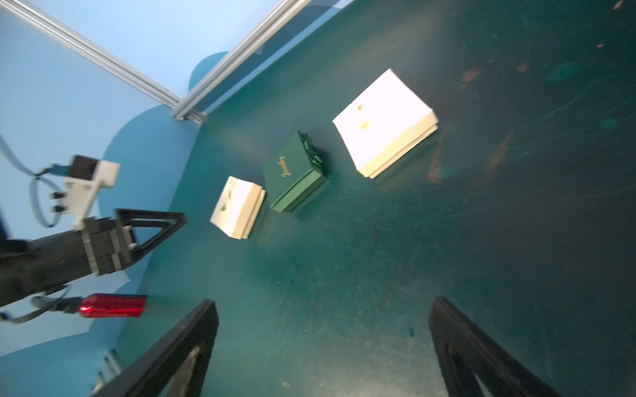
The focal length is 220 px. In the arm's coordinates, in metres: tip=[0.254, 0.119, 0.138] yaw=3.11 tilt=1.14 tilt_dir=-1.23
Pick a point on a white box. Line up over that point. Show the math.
White box: pixel (241, 197)
Where the gripper would land: (423, 328)
Gap right in the image ≈ -0.241 m
Gap up in the image ≈ 0.179 m
Image right, in the arm's axes = (cos(yaw), sin(yaw)) = (cos(3.11), sin(3.11)) = (-1.000, 0.032)
Image up, in the arm's axes = (-sin(yaw), cos(yaw)) = (-0.032, -1.000)
Move = gap right · image right + gap up · image up = -0.241 · (-1.000, 0.032) + 0.179 · (-0.032, -1.000) = (0.235, -0.187) m
New position = tip + move = (0.254, 0.119) + (0.235, -0.187) = (0.489, -0.068) m
Distance to move = √(0.235² + (-0.187)²) = 0.300 m
Lined up already (within 0.02 m)? 0.300 ≥ 0.02, so no
